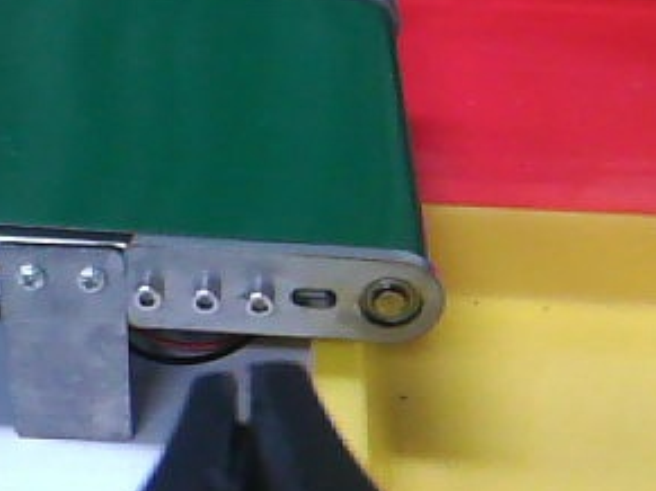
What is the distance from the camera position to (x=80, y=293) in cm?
29.0

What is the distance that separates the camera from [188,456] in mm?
96

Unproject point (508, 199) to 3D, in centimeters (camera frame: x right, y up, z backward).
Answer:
(5.9, 1.5, -36.9)

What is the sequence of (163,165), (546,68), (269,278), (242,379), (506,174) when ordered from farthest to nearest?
1. (546,68)
2. (506,174)
3. (242,379)
4. (163,165)
5. (269,278)

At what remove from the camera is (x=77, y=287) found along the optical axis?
0.948 ft

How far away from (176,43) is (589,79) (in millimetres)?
213

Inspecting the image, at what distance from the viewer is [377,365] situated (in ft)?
1.07

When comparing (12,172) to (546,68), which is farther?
(546,68)

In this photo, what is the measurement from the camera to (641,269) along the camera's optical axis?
371 mm

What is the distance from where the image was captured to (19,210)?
0.956ft

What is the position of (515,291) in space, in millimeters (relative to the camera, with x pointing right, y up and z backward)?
(62, -15, -374)

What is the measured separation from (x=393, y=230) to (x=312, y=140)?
0.05 m

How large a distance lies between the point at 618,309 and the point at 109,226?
0.18m

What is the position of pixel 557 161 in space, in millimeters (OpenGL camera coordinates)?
(91, 34, -445)

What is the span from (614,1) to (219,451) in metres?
0.51

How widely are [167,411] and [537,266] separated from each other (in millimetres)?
131

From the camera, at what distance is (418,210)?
30.3 centimetres

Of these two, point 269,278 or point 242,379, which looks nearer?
point 269,278

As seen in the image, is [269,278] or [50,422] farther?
[50,422]

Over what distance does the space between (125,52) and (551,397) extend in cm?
17.4

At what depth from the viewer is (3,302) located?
0.29m

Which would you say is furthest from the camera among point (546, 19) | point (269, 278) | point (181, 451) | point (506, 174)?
point (546, 19)

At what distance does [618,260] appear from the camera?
37.0cm
